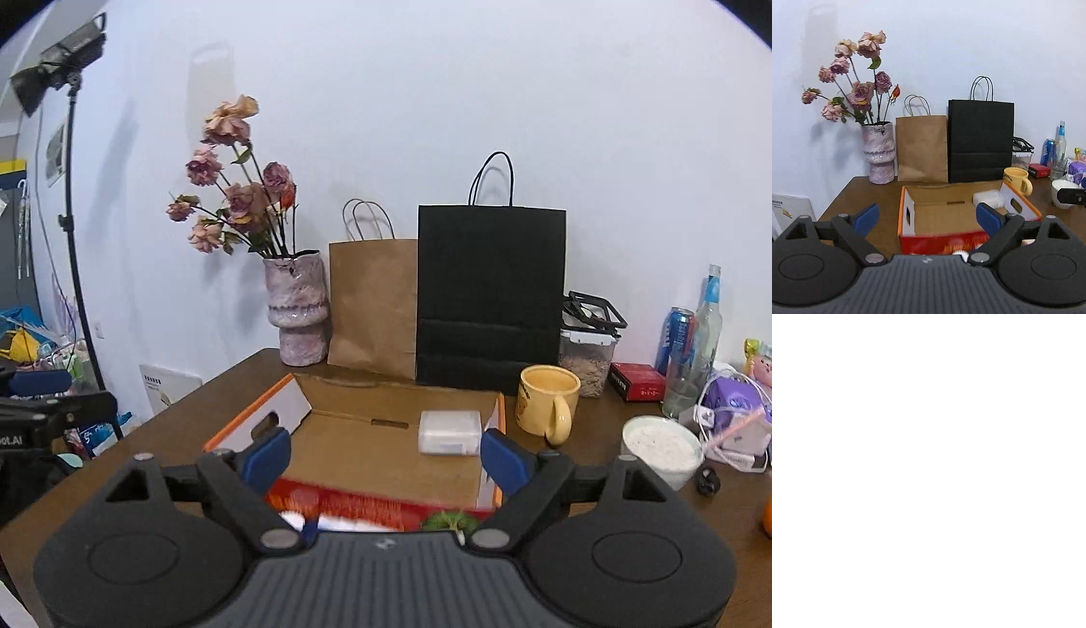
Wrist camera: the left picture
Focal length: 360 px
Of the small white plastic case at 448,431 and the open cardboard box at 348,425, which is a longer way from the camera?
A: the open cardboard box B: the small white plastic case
A
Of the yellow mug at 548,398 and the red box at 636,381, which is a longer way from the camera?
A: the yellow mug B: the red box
B
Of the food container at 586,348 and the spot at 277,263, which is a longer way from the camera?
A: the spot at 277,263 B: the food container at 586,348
A
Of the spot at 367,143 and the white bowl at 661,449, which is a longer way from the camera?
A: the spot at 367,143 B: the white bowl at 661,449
A
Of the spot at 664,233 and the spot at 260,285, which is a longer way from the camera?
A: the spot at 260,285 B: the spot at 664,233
A
